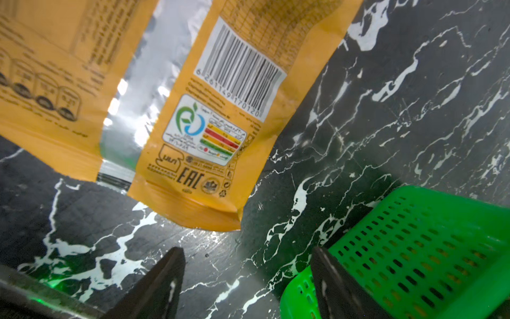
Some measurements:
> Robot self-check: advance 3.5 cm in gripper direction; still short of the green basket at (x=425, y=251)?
no
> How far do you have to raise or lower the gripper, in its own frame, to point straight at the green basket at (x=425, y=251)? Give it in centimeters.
down by 3.0
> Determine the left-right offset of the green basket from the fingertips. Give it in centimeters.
right by 13.0
